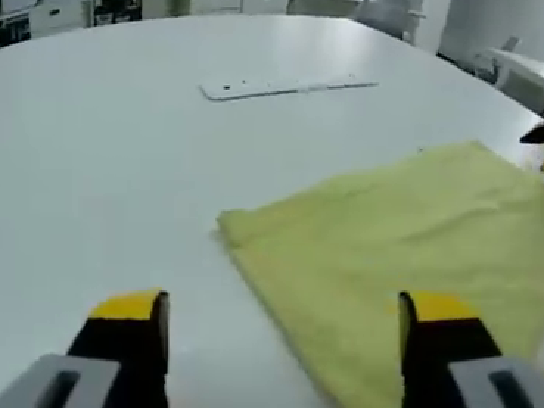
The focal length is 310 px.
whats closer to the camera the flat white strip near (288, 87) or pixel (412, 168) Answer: Pixel (412, 168).
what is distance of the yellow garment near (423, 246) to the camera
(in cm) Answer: 21.6 cm.
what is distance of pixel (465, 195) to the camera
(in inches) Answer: 10.5 in.
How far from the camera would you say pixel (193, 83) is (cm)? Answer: 40.8 cm.
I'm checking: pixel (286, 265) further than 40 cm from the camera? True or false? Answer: False.
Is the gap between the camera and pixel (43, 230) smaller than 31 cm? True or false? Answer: True.
